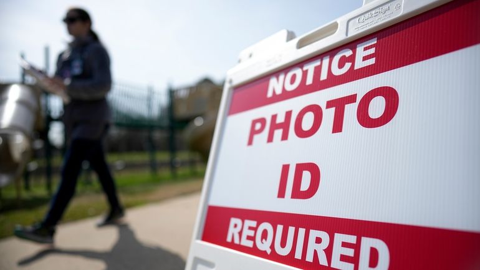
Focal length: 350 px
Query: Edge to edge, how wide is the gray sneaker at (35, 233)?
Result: About 0.11 meters across.
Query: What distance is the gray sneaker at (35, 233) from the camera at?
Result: Approximately 2.19 meters.
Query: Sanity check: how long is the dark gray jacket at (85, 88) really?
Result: I'd put the dark gray jacket at (85, 88) at 0.69 meters.
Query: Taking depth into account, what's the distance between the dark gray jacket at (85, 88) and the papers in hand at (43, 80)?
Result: It's about 0.25 meters.
